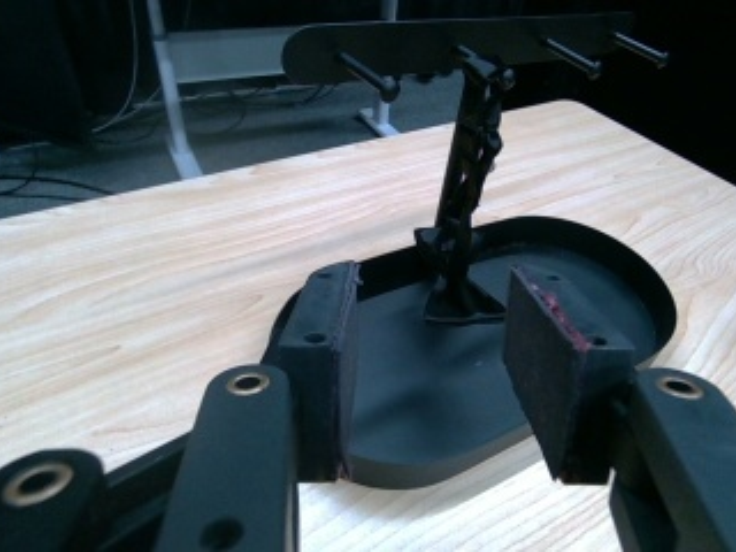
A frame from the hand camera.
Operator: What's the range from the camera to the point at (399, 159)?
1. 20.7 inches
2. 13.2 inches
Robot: 1.
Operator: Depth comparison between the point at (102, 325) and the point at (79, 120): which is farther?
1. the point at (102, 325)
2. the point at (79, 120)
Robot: 2.
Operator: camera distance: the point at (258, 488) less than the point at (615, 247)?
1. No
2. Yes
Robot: 2.
